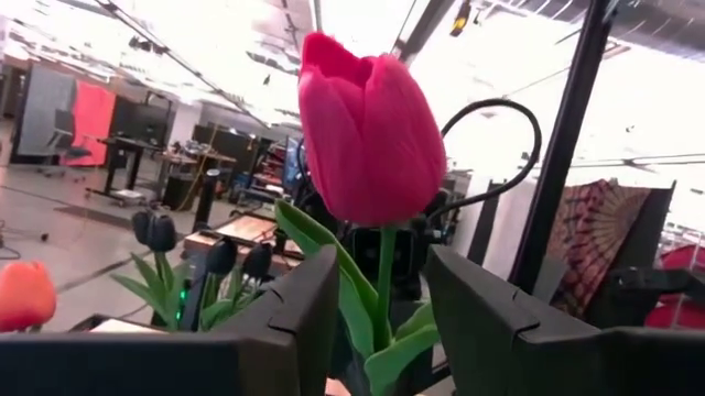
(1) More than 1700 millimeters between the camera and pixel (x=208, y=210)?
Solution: yes
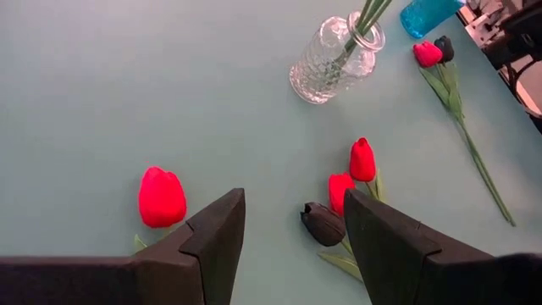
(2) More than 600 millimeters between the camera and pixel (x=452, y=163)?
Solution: no
